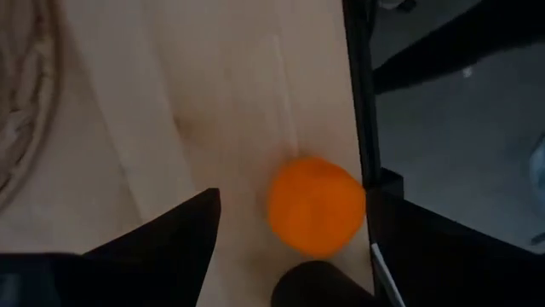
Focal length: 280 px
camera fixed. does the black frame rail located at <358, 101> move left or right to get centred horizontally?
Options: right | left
left
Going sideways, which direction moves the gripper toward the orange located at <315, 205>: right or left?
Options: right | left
right
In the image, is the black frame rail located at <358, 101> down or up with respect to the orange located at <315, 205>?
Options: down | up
up
